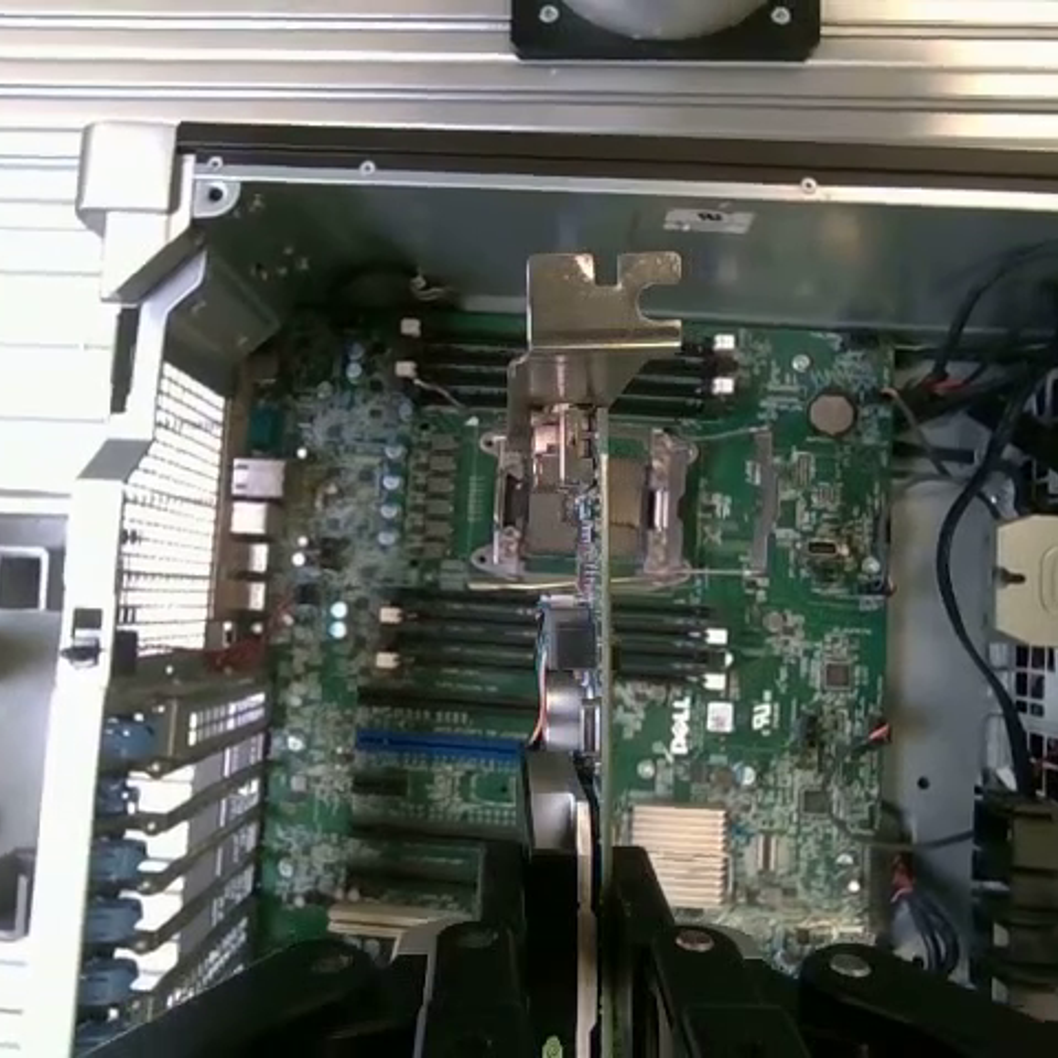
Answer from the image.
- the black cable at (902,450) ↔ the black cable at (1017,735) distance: 14 cm
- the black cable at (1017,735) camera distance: 37 cm
